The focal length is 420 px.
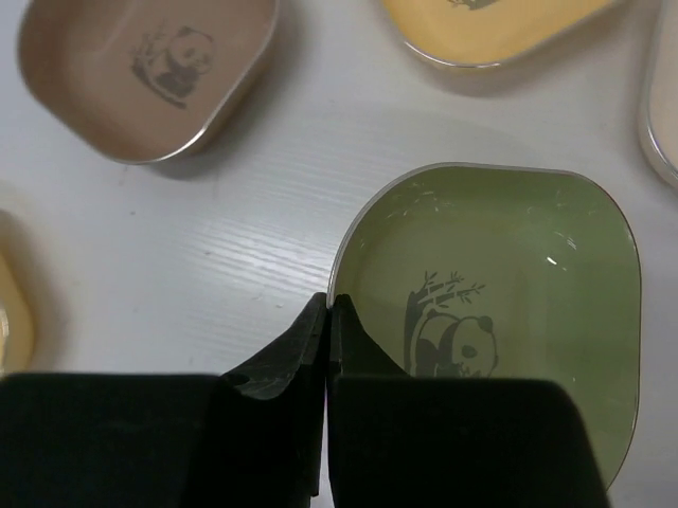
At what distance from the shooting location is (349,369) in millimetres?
80

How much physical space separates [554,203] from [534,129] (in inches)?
2.90

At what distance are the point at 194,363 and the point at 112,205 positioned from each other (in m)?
0.113

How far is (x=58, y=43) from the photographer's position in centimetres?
25.6

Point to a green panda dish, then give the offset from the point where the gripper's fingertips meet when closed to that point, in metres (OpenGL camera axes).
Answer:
(509, 287), offset (0.073, 0.004, -0.024)

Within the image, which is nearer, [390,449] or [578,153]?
[390,449]

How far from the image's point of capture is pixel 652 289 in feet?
0.685

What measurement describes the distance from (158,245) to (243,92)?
0.347 ft

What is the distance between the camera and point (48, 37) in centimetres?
25.2

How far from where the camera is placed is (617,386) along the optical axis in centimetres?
17.2

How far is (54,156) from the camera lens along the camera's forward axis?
272mm

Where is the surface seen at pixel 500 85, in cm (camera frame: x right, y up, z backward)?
(8.5, 9.2, -22.9)

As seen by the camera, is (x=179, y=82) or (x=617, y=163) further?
(x=179, y=82)

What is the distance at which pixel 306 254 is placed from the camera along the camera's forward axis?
0.785ft

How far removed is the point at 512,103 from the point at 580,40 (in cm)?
4.9

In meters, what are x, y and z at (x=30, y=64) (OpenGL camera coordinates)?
(-0.190, 0.112, -0.245)

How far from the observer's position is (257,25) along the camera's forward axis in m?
0.253

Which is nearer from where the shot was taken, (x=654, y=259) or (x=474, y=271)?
(x=474, y=271)
